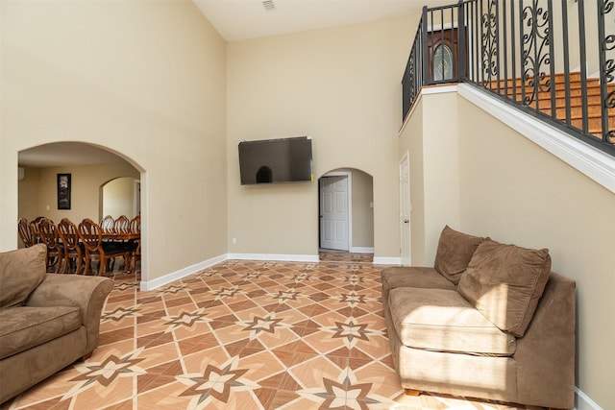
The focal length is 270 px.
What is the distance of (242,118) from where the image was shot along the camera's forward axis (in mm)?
5992

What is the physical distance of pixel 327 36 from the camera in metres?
5.69

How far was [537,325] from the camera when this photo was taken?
4.64ft

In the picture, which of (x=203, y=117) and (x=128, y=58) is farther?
(x=203, y=117)

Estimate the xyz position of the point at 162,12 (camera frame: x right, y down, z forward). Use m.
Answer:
(-2.18, -2.89, 4.06)

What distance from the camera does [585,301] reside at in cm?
139

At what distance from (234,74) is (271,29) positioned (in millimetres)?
1222

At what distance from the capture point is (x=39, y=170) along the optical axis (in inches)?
322

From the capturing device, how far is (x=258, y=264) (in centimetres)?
537

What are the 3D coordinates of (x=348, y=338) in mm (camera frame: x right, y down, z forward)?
(349, 1141, 2303)

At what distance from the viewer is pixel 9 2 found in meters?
2.26

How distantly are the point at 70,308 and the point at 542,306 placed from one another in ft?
9.46

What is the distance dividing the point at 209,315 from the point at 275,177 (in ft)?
10.7

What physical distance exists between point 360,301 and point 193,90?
445 cm

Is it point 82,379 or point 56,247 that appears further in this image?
point 56,247

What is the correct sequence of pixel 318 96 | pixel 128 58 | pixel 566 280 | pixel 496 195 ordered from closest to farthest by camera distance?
pixel 566 280 → pixel 496 195 → pixel 128 58 → pixel 318 96

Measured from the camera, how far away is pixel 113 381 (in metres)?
1.76

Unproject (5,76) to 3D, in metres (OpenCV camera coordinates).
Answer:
(-2.50, -1.06, 2.23)

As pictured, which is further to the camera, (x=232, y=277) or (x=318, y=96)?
(x=318, y=96)

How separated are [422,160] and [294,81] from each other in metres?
3.73

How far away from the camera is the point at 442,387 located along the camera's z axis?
4.96 feet

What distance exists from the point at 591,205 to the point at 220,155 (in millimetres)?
5586

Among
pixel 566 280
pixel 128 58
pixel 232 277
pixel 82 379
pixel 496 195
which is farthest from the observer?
pixel 232 277
